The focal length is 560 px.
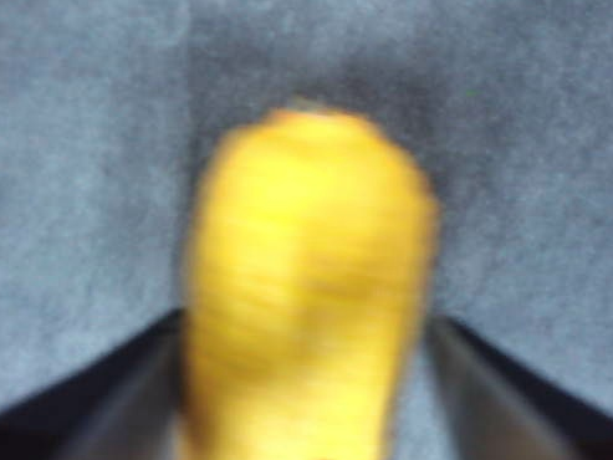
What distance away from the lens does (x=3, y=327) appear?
5.72 inches

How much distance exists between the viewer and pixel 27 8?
5.12 inches

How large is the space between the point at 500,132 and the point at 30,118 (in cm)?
11.1

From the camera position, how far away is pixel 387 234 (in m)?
0.104

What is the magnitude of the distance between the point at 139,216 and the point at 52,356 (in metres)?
0.044

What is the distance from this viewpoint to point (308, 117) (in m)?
0.108

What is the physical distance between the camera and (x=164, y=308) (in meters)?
0.142

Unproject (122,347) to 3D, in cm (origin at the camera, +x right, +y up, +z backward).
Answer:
(-3.4, -2.2, -10.7)

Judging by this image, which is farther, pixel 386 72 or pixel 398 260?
pixel 386 72

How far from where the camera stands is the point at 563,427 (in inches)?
3.27

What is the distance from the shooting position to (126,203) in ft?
0.451

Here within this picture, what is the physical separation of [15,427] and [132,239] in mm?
68

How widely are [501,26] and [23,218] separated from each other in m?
0.122

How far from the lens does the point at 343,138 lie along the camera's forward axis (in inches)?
4.15

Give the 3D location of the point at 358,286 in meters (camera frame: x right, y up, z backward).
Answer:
(0.010, -0.010, -0.103)

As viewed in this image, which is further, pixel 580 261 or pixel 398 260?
pixel 580 261

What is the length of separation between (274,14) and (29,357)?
0.105m

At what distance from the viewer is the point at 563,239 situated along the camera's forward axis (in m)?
0.133

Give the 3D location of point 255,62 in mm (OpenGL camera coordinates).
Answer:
(-12, 39, -129)

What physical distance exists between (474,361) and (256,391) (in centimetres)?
4.1
